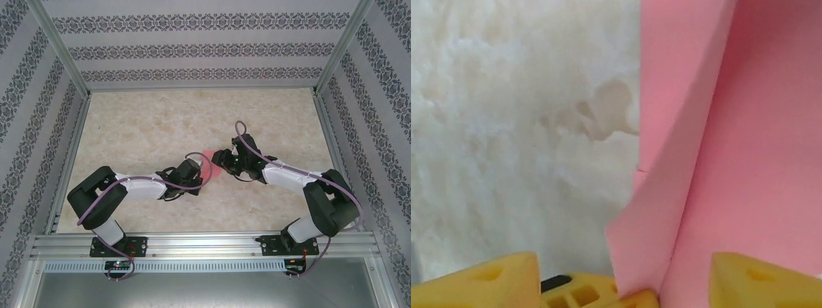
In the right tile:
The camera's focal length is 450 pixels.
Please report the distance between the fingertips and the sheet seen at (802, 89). Roughly 3.3 inches.
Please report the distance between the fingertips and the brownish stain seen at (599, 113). Roughly 4.9 inches.
